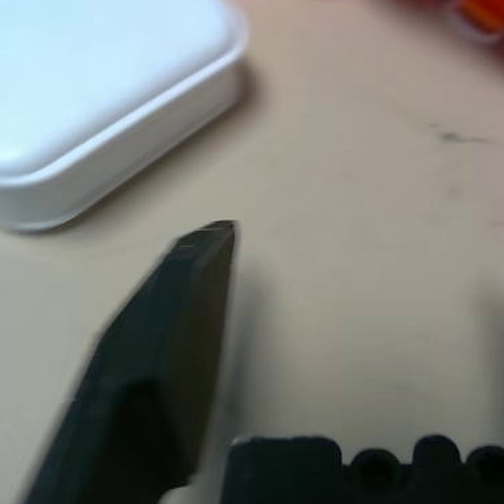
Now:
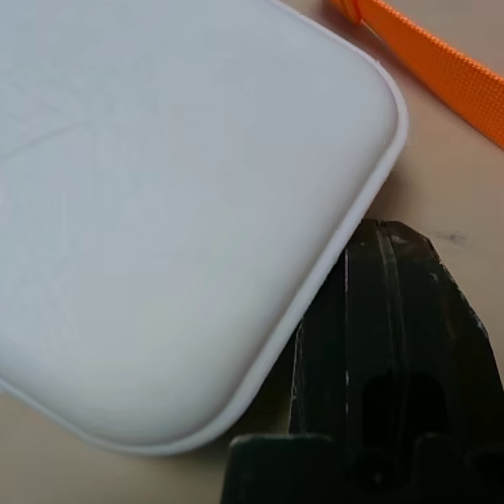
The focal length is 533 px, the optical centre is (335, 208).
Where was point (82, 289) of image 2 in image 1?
out of view
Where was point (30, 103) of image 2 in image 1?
out of view
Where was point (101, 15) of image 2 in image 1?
out of view
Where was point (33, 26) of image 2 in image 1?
out of view
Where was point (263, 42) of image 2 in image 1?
out of view
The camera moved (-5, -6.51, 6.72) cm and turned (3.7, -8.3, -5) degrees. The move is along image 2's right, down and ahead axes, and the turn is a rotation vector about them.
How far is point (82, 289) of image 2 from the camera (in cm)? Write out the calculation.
Same point in image 1: out of view, so can't triangulate
Depth by eye ≈ 8.8 cm
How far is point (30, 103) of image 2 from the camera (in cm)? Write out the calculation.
Same point in image 1: out of view, so can't triangulate
Depth by eye ≈ 10.2 cm
